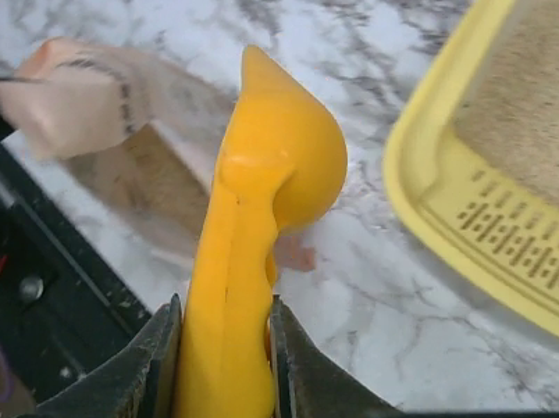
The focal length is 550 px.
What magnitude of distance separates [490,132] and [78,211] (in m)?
0.421

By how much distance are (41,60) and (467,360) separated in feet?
1.282

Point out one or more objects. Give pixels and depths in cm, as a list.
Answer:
- scoop [241, 320]: 12.7 cm
- pinkish-tan bag [107, 111]: 32.8 cm
- litter box [526, 263]: 37.3 cm

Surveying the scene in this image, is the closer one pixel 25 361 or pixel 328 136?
pixel 328 136

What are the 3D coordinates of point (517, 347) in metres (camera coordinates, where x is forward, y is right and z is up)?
(0.444, 0.192, -0.113)

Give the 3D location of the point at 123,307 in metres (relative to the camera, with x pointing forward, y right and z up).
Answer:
(0.554, -0.162, -0.102)

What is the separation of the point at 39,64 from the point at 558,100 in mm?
394

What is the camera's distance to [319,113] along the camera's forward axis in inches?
7.99

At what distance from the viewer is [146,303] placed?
544mm

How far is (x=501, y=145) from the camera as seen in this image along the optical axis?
47.0 centimetres

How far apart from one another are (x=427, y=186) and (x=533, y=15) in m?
0.204

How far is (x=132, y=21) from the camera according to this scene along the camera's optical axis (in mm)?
624

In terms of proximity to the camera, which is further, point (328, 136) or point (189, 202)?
point (189, 202)

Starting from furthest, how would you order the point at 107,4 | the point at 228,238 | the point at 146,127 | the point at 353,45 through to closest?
the point at 107,4
the point at 353,45
the point at 146,127
the point at 228,238

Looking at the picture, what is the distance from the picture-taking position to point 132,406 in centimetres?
7.8

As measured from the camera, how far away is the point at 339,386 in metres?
0.085

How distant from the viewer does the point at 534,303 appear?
1.220 ft

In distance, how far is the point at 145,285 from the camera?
1.802 feet
